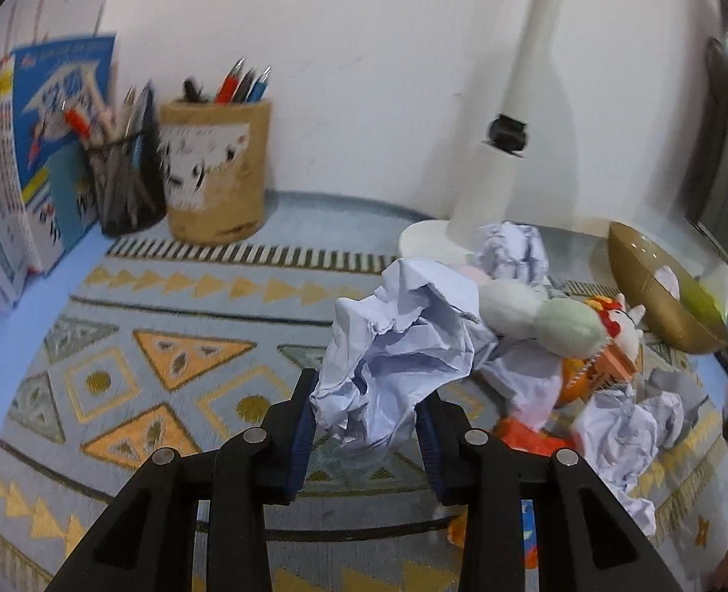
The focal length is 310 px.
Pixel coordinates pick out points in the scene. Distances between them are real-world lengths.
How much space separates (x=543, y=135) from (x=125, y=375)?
0.475 metres

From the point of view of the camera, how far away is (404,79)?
261mm

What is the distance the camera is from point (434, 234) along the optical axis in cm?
33.2

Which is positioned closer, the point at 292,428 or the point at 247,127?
the point at 292,428

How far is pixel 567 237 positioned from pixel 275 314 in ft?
1.470

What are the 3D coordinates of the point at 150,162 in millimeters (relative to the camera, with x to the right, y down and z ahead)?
(-224, -141, 250)

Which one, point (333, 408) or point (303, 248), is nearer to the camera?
point (333, 408)

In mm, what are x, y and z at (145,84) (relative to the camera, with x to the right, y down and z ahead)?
(-226, -219, 207)

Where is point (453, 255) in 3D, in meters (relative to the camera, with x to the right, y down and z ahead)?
(0.092, -0.042, 0.312)

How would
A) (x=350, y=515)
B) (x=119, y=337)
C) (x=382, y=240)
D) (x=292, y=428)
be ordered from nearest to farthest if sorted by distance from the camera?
(x=292, y=428) < (x=350, y=515) < (x=119, y=337) < (x=382, y=240)

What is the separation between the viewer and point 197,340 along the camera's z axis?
0.188m

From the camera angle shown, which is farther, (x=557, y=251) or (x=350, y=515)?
(x=557, y=251)

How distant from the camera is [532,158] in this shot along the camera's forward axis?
32.6 cm

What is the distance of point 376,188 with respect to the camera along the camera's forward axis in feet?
1.124

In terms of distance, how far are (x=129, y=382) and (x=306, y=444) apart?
0.481 feet

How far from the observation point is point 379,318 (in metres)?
0.096

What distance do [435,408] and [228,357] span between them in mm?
141

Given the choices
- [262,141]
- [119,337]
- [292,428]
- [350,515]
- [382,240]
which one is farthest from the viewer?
[382,240]

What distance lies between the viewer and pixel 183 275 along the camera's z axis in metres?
0.234

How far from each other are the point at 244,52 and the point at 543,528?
0.370 meters

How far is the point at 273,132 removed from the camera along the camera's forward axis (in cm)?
27.9

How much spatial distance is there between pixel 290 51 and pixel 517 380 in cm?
33.3

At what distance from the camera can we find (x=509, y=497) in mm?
53
